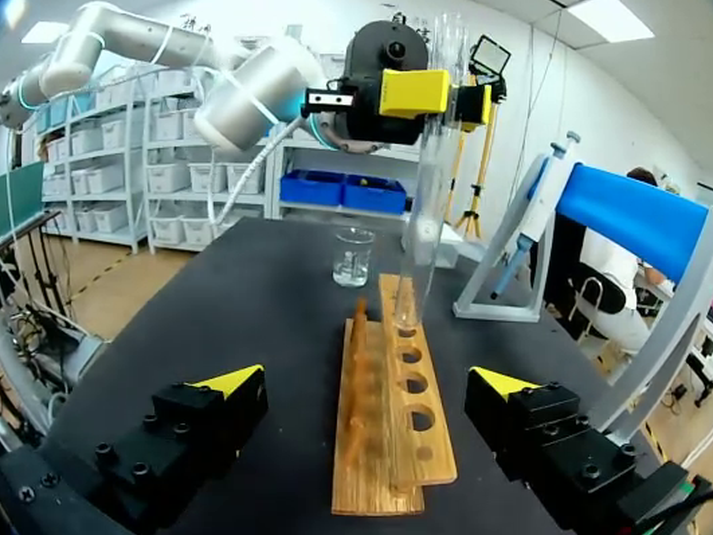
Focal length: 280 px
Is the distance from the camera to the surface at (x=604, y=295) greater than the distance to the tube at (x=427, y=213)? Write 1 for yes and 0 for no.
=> 1
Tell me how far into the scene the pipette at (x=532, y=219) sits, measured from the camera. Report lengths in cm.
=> Estimated at 27.3 cm.
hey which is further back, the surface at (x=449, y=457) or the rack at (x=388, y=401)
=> It's the rack at (x=388, y=401).
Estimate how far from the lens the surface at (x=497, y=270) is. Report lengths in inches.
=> 23.8 in or so.
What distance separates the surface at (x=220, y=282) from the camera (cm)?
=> Its depth is about 42.6 cm.
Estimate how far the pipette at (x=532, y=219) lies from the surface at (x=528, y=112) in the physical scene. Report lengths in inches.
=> approx 102.5 in
